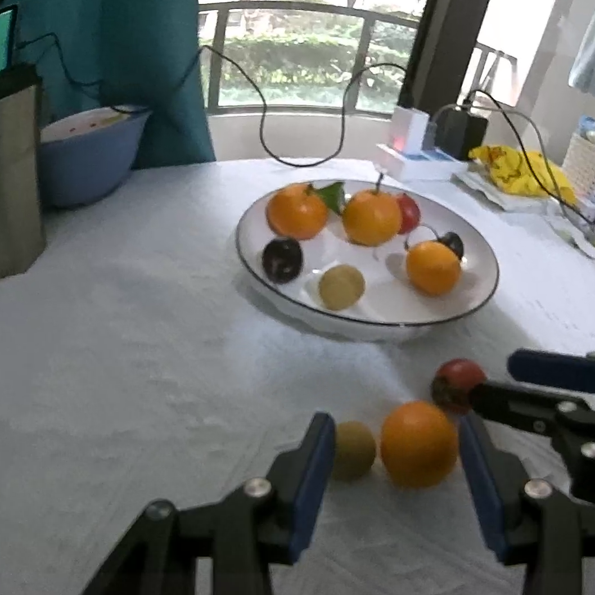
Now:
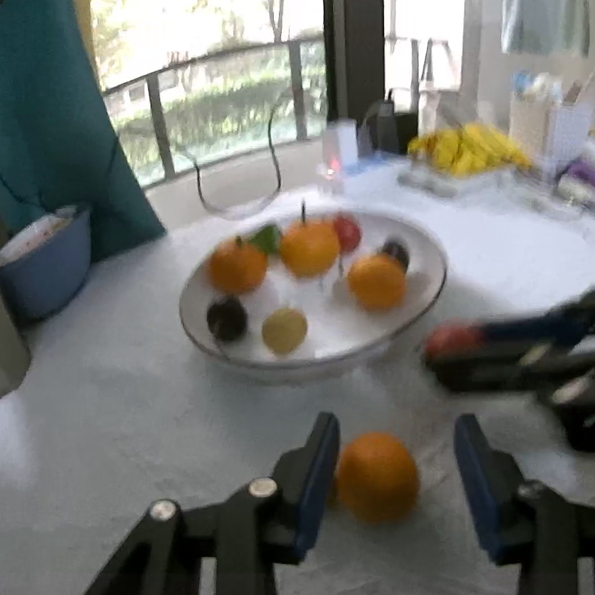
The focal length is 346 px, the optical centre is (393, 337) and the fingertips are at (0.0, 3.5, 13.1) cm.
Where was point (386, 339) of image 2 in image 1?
[434, 323]
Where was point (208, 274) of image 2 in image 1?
[269, 212]
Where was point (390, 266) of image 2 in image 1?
[449, 258]
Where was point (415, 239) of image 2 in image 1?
[472, 240]
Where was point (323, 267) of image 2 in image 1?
[383, 239]
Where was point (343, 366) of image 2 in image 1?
[390, 335]
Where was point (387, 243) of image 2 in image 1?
[449, 236]
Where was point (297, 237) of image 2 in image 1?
[365, 203]
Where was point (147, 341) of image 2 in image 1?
[185, 257]
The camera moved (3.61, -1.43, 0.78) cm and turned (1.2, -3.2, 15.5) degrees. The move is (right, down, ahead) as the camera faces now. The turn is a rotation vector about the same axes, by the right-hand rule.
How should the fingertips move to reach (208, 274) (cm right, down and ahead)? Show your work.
In image 1: (269, 212)
Lens distortion: too large to triangulate
Depth ≈ 21.8 cm
Right of the camera ≈ -13.2 cm
Down from the camera ≈ -4.5 cm
From the fingertips = (right, down, depth) - fingertips = (-13.2, -4.5, 21.8) - (0.0, 3.5, 13.1) = (-13.2, -8.0, 8.7) cm
Between the fingers? no
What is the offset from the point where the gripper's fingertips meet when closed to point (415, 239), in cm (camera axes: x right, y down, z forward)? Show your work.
In image 1: (472, 240)
Lens distortion: small
With the camera's turn undone = (472, 240) rotated by (-1.2, 3.2, -15.5) degrees = (464, 226)
Shift in x = 464 - 415 = 49 px
Pixels from centre = 464 - 393 = 71 px
Depth = (focal length × move right - pixels from centre × move ahead) / shift = (346 × 3.61 - 71 × 0.78) / 49 = (1249.06 - 55.38) / 49 = 1193.68 / 49 = 24.4 cm
Right of the camera ≈ 1.6 cm
Down from the camera ≈ -7.1 cm
From the fingertips = (right, down, depth) - fingertips = (1.6, -7.1, 24.4) - (0.0, 3.5, 13.1) = (1.6, -10.6, 11.3) cm
Between the fingers? no
